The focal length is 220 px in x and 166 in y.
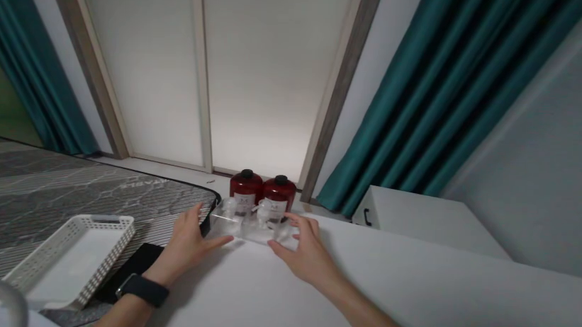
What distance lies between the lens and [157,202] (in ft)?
2.557

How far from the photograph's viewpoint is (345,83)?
3.535 ft

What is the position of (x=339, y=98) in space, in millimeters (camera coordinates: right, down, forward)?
(238, -435, 1136)

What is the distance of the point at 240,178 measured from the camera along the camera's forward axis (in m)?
0.483

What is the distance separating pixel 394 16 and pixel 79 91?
209.0 centimetres

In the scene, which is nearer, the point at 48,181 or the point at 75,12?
the point at 48,181

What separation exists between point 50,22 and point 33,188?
142.5 cm

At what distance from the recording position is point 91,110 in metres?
1.540

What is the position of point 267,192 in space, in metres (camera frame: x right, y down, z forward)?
(-0.054, 0.082, 0.482)

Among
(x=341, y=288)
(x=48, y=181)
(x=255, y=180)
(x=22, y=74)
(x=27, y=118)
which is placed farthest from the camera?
(x=27, y=118)

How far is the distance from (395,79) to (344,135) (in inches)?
15.93

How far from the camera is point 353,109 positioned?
3.678 feet

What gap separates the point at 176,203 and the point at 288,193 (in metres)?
0.524

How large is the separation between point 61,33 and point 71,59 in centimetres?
20.3

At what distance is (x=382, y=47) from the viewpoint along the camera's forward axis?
0.904 metres

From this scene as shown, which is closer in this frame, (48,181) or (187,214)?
(187,214)

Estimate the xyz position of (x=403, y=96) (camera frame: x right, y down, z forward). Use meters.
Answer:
(0.443, -0.362, 0.952)

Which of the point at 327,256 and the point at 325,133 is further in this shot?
the point at 325,133

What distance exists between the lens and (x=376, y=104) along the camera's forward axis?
1.017 metres

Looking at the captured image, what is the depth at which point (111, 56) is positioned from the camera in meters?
1.271

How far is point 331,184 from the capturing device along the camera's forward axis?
1.438m

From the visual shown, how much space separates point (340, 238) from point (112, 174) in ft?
3.246

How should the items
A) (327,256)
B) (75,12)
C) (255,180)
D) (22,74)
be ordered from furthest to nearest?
(22,74) → (75,12) → (255,180) → (327,256)
